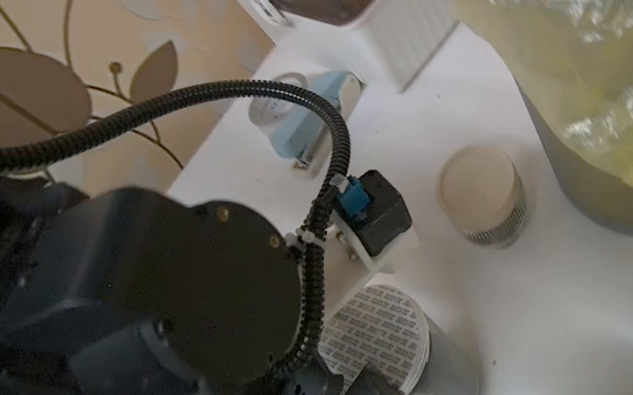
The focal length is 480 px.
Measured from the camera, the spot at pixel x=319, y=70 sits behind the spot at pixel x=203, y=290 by 573mm.
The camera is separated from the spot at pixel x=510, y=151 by 510mm.
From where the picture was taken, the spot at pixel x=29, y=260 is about 182mm away.
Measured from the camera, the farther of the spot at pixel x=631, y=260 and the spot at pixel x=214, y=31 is the spot at pixel x=214, y=31.
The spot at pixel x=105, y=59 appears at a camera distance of 861mm.
